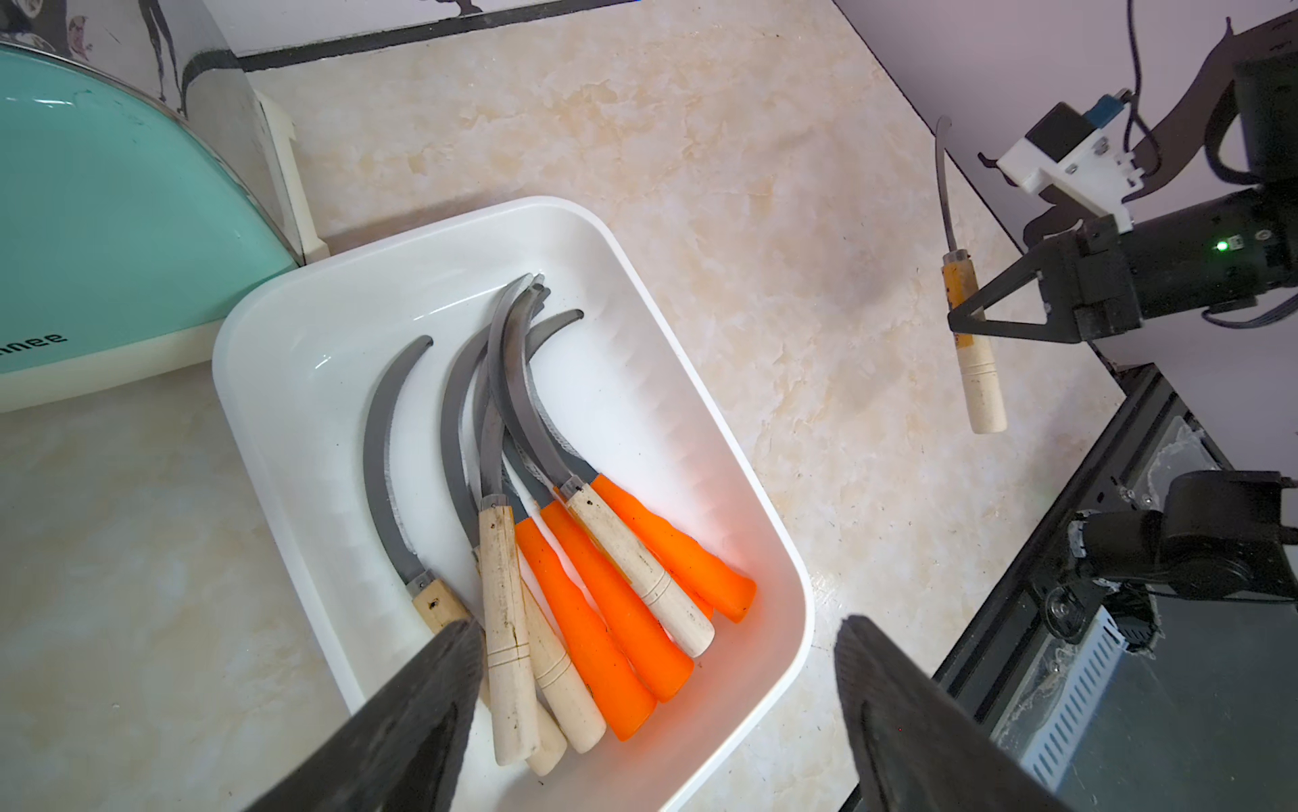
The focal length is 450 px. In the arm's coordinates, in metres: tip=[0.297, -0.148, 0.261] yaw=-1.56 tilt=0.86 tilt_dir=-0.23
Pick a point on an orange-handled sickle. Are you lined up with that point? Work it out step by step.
Orange-handled sickle: pixel (624, 700)
Spot straight below the gripper: (561, 594)
Error right in the picture: about 0.043 m
Error up in the picture: about -0.058 m
Picture right, in the arm's axes = (cos(yaw), sin(yaw)) = (cos(-1.56), sin(-1.56)) = (0.011, -1.000)
Picture up, in the arm's axes = (-sin(yaw), cos(yaw)) = (1.000, 0.011)
Move = error right * picture right + error up * picture up = 0.043 * (0.011, -1.000) + (-0.058) * (1.000, 0.011) = (-0.058, -0.044) m
New position = tip + move = (0.297, -0.148) + (-0.058, -0.044) = (0.239, -0.192) m
Length of the move = sqrt((-0.058)^2 + (-0.044)^2) = 0.073 m
Lined up (within 0.02 m)? 0.073 >= 0.02, so no
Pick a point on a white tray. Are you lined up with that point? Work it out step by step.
White tray: pixel (308, 342)
Spot straight below the gripper: (561, 594)
Error right in the picture: about -0.171 m
Error up in the picture: about 0.142 m
Picture right, in the arm's axes = (cos(yaw), sin(yaw)) = (cos(-1.56), sin(-1.56)) = (0.011, -1.000)
Picture up, in the arm's axes = (-sin(yaw), cos(yaw)) = (1.000, 0.011)
Move = error right * picture right + error up * picture up = -0.171 * (0.011, -1.000) + 0.142 * (1.000, 0.011) = (0.140, 0.173) m
New position = tip + move = (0.297, -0.148) + (0.140, 0.173) = (0.437, 0.025) m
Length of the move = sqrt(0.140^2 + 0.173^2) = 0.223 m
Lined up (within 0.02 m)? 0.223 >= 0.02, so no
